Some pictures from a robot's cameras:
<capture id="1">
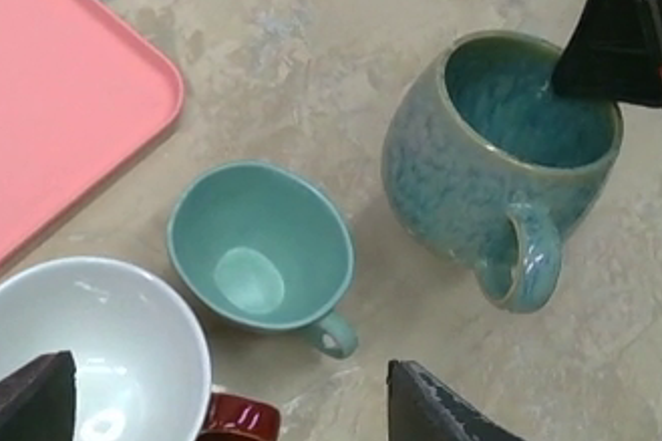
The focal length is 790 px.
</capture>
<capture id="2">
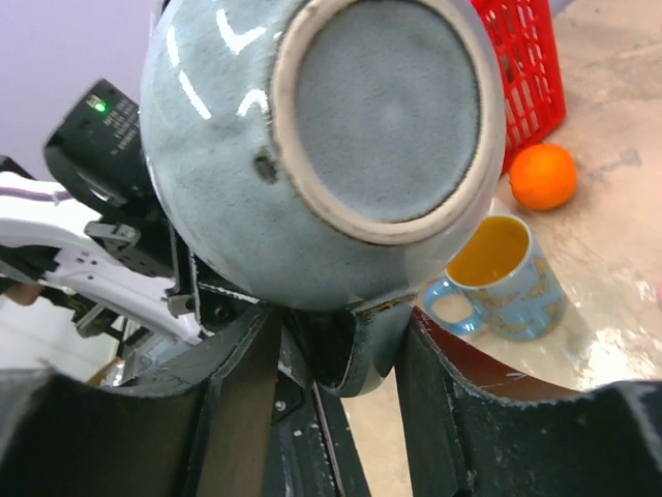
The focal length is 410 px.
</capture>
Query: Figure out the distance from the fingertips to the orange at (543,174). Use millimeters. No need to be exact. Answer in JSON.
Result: {"answer_mm": 396}
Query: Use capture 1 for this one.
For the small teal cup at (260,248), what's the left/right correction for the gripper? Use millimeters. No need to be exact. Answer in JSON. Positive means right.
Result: {"right_mm": 3}
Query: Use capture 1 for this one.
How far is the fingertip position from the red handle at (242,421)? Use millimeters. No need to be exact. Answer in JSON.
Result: {"answer_mm": 202}
